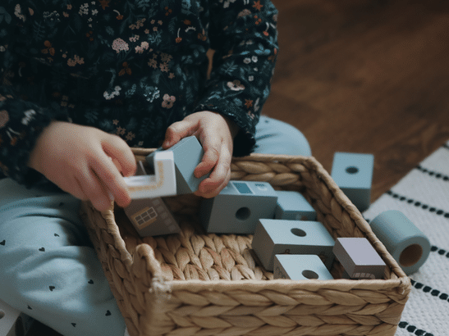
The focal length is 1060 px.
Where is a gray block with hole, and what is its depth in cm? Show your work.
Location: (238, 207)
Edge pixels: (200, 221), (276, 193)
Size in pixels = sqrt((276 - 200)^2 + (221 - 193)^2) = 81 px
True size: about 6.8 cm
Depth = focal length * true size / size in pixels = 1060 * 6.8 / 81 = 89.0 cm
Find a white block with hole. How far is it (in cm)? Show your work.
Location: (291, 240)
Edge pixels: (252, 239), (333, 242)
Size in pixels = sqrt((333 - 252)^2 + (242 - 239)^2) = 81 px
True size: about 6.6 cm
Depth = focal length * true size / size in pixels = 1060 * 6.6 / 81 = 86.4 cm
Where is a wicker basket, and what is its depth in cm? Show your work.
Location: (238, 292)
Edge pixels: (105, 270), (405, 297)
Size in pixels = sqrt((405 - 105)^2 + (297 - 270)^2) = 301 px
True size: about 22.5 cm
Depth = focal length * true size / size in pixels = 1060 * 22.5 / 301 = 79.2 cm
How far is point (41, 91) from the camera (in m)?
0.913
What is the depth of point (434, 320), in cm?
89.8
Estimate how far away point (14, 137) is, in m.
0.811
